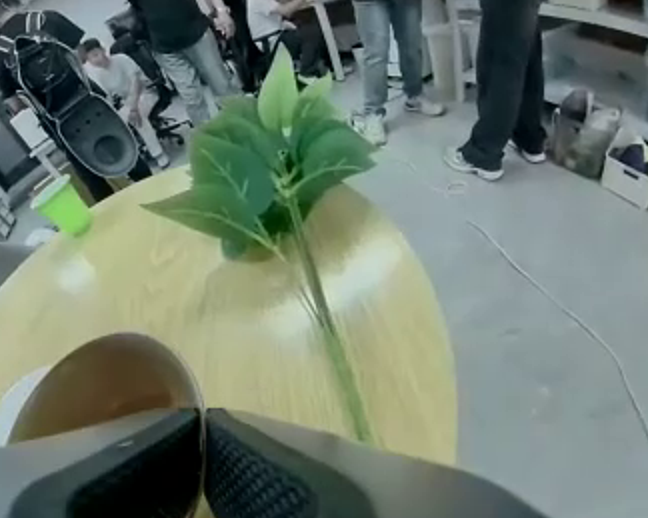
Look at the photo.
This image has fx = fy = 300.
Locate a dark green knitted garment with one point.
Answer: Not visible
What's the camera's distance to the surface at <389, 363>? I need it in centimetres.
Answer: 16.4 cm
Point to a small green cup, then give the depth in centimetres.
Answer: <59, 211>, 30.2 cm
Identify whichever of the surface at <247, 243> and the surface at <25, 119> lies farther from the camera.
Answer: The surface at <25, 119>
